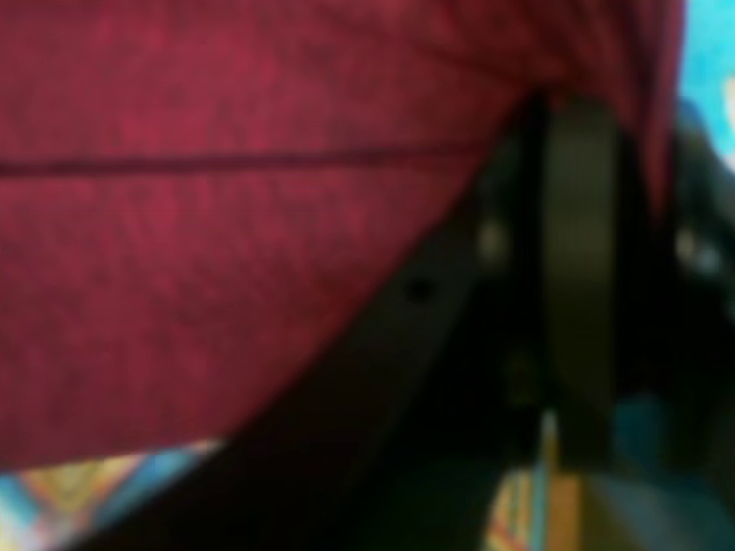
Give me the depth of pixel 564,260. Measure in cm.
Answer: 8.9 cm
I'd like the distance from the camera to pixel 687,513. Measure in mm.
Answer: 116 mm
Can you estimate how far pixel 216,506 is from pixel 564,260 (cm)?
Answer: 4.2 cm
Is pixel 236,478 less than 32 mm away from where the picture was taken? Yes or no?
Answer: no
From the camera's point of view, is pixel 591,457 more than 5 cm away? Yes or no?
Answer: yes
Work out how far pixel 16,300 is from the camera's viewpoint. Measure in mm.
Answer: 144 mm
